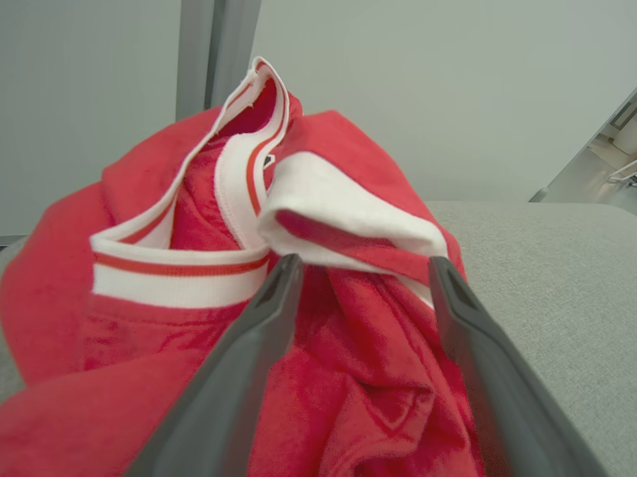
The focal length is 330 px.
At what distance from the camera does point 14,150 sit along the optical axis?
40.7cm

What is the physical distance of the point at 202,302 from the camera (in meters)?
0.105

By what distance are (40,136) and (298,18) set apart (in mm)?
343

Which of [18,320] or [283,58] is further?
[283,58]

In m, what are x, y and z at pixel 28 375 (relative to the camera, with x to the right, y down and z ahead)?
(-0.086, 0.041, 0.101)

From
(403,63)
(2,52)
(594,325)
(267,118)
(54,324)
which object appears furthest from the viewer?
(403,63)

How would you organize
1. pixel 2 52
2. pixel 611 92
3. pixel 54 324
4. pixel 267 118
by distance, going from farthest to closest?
pixel 611 92, pixel 2 52, pixel 267 118, pixel 54 324

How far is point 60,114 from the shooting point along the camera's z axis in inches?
15.60

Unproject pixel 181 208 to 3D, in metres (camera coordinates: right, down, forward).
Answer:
(-0.058, -0.013, 0.144)

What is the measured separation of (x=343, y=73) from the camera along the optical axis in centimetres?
47.7

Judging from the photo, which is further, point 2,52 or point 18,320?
point 2,52

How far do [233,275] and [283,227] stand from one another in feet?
0.076

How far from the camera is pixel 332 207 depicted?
0.331ft

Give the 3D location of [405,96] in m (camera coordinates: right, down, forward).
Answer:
(0.148, -0.244, 0.541)

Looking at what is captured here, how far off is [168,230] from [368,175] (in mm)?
83

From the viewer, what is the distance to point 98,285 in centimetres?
10.0

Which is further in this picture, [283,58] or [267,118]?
[283,58]

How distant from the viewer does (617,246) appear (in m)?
0.427

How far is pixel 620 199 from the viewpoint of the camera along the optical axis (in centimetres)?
228.9

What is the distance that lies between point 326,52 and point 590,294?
1.437 ft

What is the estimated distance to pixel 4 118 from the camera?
37.9 centimetres

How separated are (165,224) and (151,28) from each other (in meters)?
0.345

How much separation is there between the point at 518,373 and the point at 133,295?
10.3 cm
